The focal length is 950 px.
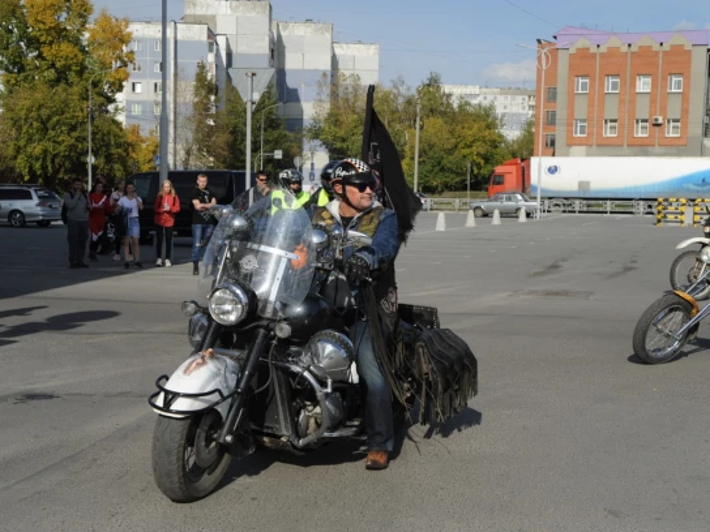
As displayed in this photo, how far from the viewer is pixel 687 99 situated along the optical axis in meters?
75.6

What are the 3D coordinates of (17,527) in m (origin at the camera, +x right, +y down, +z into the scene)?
(-1.60, 1.24, 4.49)

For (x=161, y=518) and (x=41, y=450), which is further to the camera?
(x=41, y=450)

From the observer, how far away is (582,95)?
78.4 metres

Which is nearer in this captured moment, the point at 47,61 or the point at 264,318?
the point at 264,318

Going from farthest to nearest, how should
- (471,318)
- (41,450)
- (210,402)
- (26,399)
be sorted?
(471,318)
(26,399)
(41,450)
(210,402)

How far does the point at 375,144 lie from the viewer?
590cm

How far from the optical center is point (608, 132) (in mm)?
78841

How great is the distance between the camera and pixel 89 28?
57089mm

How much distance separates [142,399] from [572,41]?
7673cm

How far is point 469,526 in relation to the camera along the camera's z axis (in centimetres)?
459

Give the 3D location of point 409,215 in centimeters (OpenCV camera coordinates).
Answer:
(34, -31, 590)

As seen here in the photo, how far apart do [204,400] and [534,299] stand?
1002cm

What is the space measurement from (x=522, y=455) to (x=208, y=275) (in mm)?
2267

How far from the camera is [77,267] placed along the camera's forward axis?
61.0ft

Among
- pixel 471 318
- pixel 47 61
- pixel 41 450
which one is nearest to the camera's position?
pixel 41 450

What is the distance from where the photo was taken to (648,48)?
251 feet

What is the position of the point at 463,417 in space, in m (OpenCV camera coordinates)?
(0.77, 1.08, 6.74)

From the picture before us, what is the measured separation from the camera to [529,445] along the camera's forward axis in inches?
238

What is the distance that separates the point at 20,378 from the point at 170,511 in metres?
3.73

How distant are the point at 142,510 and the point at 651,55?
77.9 metres

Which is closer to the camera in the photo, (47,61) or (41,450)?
(41,450)

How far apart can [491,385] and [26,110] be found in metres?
50.5
